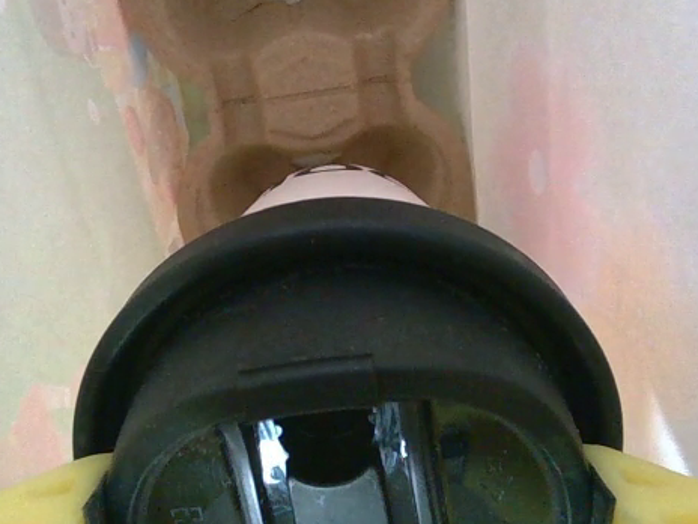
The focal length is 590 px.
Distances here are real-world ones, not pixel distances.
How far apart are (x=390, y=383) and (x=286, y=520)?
0.093 feet

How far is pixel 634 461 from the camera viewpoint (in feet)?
0.28

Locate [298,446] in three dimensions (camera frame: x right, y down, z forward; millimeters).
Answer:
(-7, 25, 78)

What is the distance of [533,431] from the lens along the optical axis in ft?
0.24

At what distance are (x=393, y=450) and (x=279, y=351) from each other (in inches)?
0.84

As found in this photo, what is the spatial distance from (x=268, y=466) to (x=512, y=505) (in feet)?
0.11

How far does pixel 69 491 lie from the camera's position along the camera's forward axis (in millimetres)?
79

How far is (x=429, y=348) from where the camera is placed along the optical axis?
0.07m

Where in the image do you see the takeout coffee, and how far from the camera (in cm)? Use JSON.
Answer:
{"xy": [346, 374], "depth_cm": 6.7}

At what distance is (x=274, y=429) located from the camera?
7.7cm

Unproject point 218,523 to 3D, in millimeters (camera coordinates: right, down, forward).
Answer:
(-18, 36, 79)

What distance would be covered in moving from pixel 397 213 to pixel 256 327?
0.084 feet

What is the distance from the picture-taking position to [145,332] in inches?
3.37

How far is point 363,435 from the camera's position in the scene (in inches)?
3.09

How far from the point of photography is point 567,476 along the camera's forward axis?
0.08 meters

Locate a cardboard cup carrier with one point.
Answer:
(303, 59)
